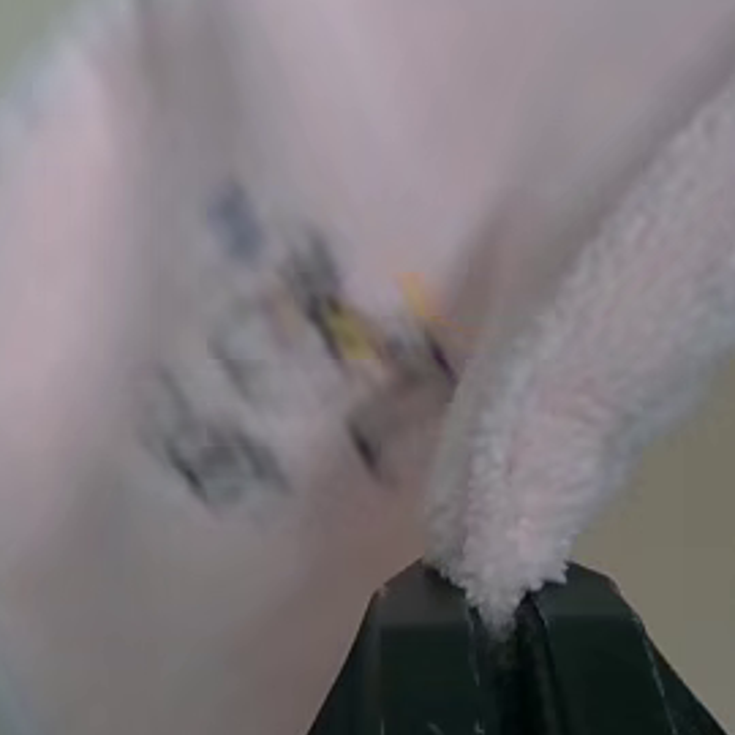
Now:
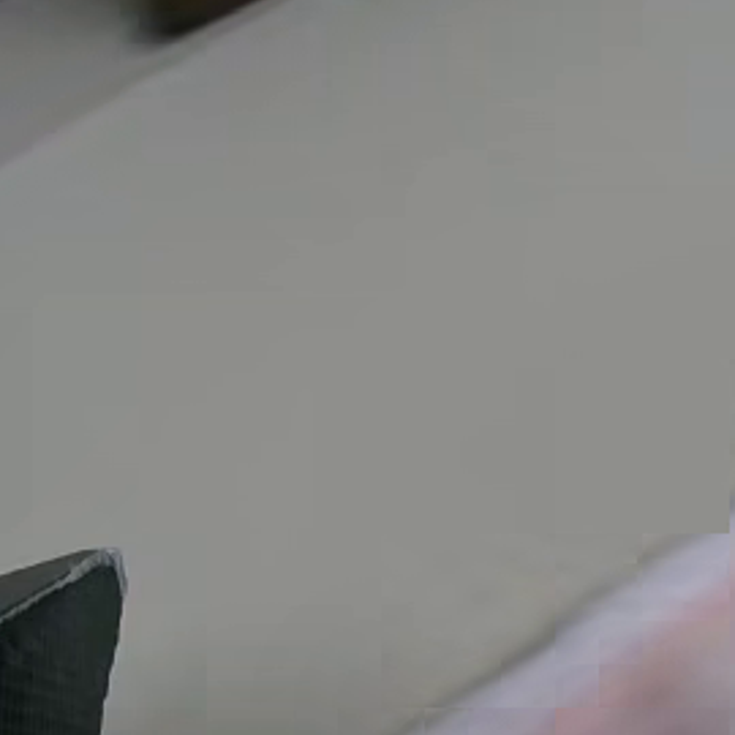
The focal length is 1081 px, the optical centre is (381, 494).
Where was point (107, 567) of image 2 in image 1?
on the gripper
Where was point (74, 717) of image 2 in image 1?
on the gripper
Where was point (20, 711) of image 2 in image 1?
on the gripper
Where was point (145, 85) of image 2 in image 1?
out of view
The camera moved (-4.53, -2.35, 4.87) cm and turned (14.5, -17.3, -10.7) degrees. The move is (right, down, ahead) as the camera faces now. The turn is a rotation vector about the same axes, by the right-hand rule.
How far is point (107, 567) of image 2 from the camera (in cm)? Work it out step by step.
Same point in image 1: it moves with the camera, so can't triangulate
Depth by eye ≈ 9.8 cm
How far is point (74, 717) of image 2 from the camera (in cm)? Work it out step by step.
Same point in image 1: it moves with the camera, so can't triangulate
Depth by eye ≈ 8.8 cm
